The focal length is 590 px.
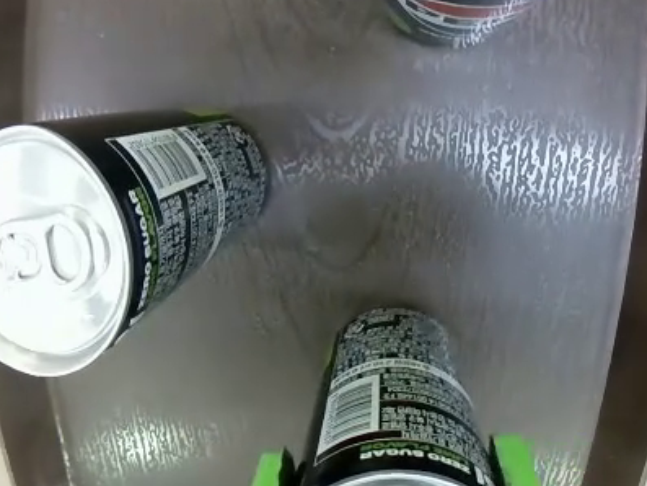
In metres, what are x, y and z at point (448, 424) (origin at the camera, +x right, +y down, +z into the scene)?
(0.029, 0.042, 0.129)

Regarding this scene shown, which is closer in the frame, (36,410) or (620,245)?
(620,245)

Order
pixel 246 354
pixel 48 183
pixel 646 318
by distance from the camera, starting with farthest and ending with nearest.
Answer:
1. pixel 246 354
2. pixel 646 318
3. pixel 48 183

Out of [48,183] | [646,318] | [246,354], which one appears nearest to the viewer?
[48,183]

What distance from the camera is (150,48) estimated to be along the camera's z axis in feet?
0.70

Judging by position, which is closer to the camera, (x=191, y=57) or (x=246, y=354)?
(x=191, y=57)

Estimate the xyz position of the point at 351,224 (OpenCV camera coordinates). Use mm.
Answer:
(10, -7, 220)

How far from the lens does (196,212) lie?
5.61 inches

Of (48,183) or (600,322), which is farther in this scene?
(600,322)

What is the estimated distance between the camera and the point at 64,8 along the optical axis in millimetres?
215

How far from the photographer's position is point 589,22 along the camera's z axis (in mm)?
192

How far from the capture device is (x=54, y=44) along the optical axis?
0.719ft

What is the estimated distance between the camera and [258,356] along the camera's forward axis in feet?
0.78

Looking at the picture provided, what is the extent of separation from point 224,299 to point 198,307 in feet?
0.04

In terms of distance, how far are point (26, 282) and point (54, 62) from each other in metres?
0.15

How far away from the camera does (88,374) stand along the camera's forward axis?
0.825 feet

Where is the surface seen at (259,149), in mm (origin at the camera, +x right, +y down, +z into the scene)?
(-24, -35, 218)

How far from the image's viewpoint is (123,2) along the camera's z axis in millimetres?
212

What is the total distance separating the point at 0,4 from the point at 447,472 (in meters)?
0.24

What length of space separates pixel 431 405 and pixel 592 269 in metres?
0.11

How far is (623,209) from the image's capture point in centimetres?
20.5

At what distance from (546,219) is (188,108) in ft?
0.46

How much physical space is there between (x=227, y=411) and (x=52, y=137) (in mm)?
170
